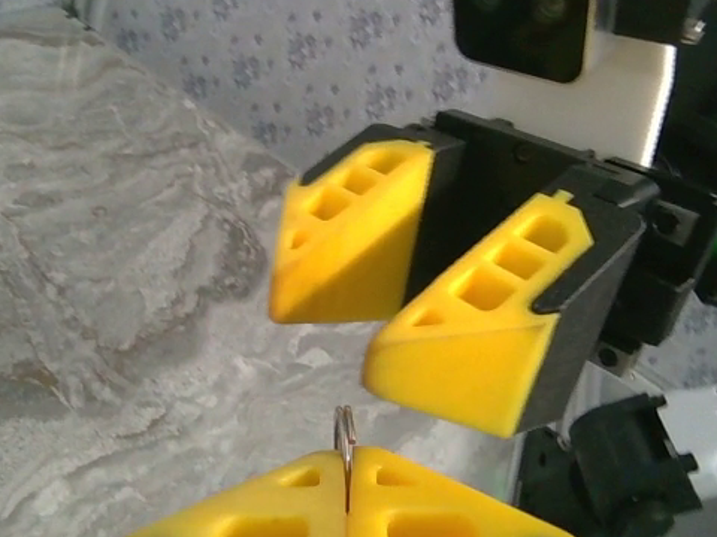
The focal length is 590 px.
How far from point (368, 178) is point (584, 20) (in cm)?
6.6

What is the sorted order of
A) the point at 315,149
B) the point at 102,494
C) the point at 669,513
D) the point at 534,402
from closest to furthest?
the point at 534,402, the point at 102,494, the point at 669,513, the point at 315,149

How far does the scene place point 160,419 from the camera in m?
0.41

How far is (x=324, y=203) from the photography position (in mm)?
159

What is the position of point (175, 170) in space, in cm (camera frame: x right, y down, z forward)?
(-19.1, -10.2, 60.3)

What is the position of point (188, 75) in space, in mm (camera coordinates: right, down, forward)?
(-231, -263, 785)

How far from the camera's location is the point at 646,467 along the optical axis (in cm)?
40.1

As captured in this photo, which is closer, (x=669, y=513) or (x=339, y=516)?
(x=339, y=516)

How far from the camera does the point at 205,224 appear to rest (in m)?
0.57

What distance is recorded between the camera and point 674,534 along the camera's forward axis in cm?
57.1

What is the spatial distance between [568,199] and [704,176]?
121 millimetres

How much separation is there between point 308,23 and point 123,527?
0.57 metres

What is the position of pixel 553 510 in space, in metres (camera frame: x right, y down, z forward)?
(0.150, 0.188, 0.458)

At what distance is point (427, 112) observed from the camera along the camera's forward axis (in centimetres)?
69.7

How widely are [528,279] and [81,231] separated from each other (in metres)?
0.45

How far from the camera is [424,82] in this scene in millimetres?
682

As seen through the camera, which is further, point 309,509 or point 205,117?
point 205,117

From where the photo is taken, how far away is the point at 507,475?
527 mm

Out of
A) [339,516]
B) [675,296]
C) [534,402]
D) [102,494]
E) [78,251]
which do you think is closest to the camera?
[339,516]

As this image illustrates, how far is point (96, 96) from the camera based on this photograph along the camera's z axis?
0.63 metres

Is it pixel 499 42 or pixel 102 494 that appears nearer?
pixel 499 42

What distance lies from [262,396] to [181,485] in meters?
0.10

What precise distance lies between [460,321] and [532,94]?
0.09 meters
